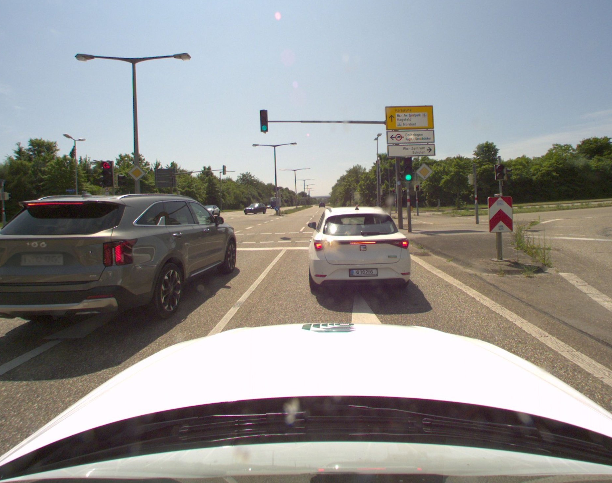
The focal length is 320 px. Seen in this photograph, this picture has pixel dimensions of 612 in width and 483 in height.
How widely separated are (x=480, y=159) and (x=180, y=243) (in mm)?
58115

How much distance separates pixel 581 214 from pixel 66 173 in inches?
2446

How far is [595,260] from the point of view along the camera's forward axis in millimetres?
7110

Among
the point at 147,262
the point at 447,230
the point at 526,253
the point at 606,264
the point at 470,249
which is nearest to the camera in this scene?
the point at 147,262

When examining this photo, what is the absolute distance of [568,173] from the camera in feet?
173

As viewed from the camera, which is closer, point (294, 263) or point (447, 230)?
point (294, 263)

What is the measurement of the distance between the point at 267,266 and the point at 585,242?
10208 mm

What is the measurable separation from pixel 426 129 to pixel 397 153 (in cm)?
206

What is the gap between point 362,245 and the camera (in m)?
4.77

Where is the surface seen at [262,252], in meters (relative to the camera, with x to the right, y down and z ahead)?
(-1.30, 0.31, 10.09)

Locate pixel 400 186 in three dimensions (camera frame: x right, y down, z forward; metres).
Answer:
(14.51, -8.29, 47.22)

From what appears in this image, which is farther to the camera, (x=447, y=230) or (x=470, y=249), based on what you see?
(x=447, y=230)

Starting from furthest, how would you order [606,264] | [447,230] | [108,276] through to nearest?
1. [447,230]
2. [606,264]
3. [108,276]

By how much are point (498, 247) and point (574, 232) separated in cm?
712

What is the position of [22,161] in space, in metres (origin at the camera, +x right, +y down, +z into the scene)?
(-44.05, -12.51, 51.35)

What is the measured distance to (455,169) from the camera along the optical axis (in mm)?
43161

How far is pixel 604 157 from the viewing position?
52346 mm

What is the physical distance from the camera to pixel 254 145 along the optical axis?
131 ft

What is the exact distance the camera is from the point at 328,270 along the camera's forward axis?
4901 mm

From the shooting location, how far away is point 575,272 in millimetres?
5961

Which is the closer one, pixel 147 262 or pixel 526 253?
pixel 147 262

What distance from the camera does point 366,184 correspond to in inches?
2479

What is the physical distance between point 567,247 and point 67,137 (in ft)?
111
